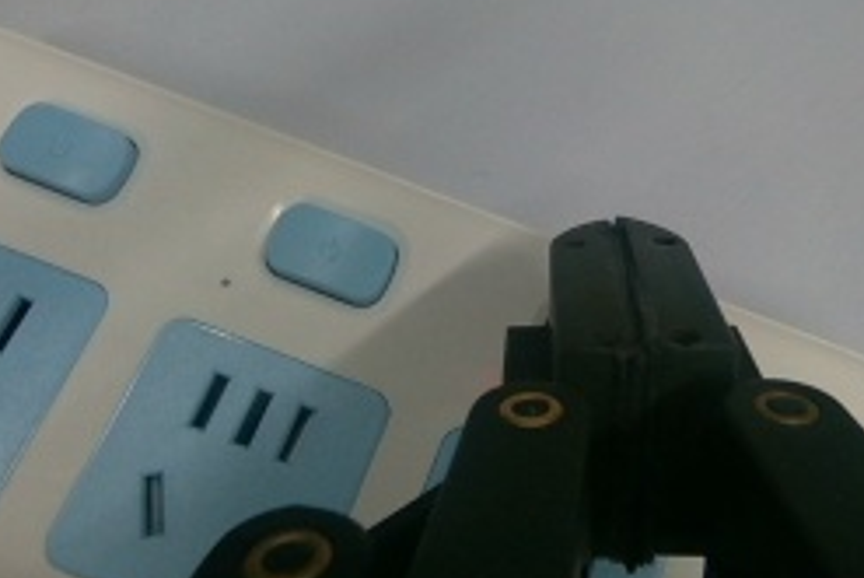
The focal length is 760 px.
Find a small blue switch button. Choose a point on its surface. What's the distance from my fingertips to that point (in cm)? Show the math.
Where the fingertips would meet: at (611, 282), depth ≈ 11.2 cm
Small blue switch button: at (330, 253), depth ≈ 11.0 cm
Ahead = object depth − fingertip depth = 11.0 − 11.2 = -0.2 cm
Right of the fingertips ≈ -4.1 cm
Down from the fingertips ≈ -0.4 cm
Straight-line distance = √(ahead² + right² + down²) = √((-0.2)² + (-4.1)² + (-0.4)²) = 4.1 cm
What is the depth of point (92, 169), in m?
0.110
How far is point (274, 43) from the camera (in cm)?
15.4
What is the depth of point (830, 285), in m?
0.150
